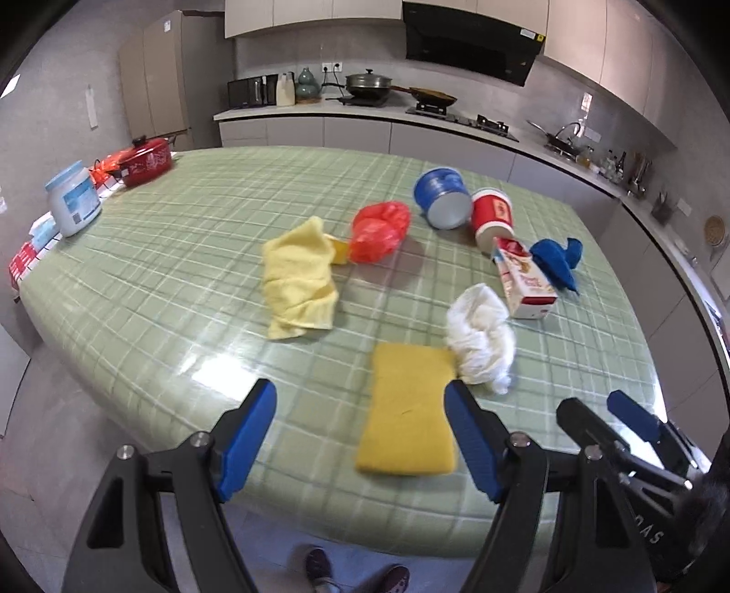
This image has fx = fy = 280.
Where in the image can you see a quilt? There isn't a quilt in this view.
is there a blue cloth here yep
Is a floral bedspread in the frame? nope
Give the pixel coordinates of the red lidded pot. (146,162)
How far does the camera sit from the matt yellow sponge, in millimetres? The distance between the lens and the matt yellow sponge is 171 mm.
